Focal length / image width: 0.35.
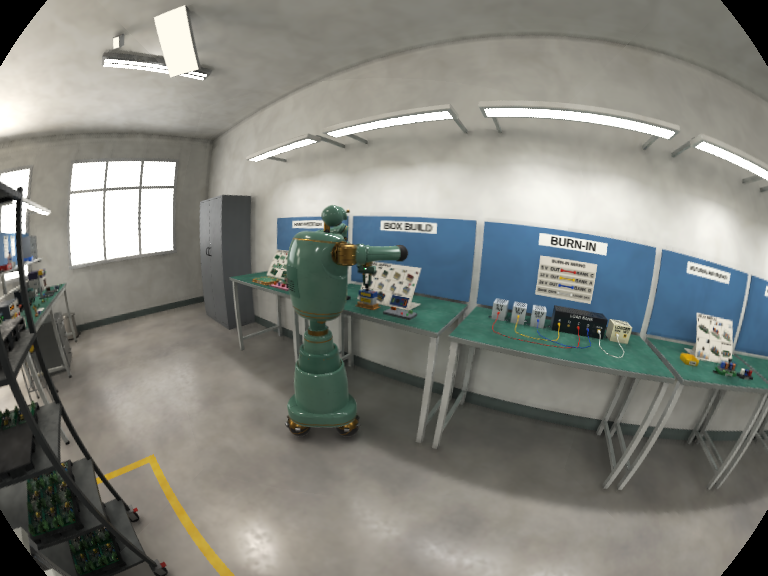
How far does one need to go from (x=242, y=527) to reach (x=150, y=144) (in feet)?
17.001

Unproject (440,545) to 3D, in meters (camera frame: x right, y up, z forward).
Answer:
(0.270, -1.231, 0.833)

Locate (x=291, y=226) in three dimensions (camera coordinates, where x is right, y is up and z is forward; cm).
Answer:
(-103.0, 68.5, 280.0)

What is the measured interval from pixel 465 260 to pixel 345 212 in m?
0.947

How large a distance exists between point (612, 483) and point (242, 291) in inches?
171.49

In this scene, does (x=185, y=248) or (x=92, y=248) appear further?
(x=185, y=248)

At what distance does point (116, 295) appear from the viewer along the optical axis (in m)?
2.779

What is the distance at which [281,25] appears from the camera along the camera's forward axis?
1282 millimetres

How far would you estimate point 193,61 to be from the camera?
117.0 cm

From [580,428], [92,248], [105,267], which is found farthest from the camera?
[105,267]

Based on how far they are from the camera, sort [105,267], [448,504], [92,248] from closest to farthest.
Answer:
[448,504]
[92,248]
[105,267]

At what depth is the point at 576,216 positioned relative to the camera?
1412 mm

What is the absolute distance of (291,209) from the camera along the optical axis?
2.787m

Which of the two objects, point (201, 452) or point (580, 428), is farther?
point (580, 428)

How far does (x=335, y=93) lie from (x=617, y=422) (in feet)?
12.882

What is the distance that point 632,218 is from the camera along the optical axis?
1184mm

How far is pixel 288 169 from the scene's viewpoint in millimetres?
2728

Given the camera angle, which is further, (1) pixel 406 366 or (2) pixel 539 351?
(1) pixel 406 366

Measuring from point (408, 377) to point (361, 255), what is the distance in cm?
145.8

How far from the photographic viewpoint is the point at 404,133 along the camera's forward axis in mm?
1950

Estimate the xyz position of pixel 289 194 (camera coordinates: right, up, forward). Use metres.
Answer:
(-1.071, 1.059, 2.772)

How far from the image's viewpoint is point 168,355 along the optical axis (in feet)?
7.508

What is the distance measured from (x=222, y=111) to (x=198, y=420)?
3813 mm
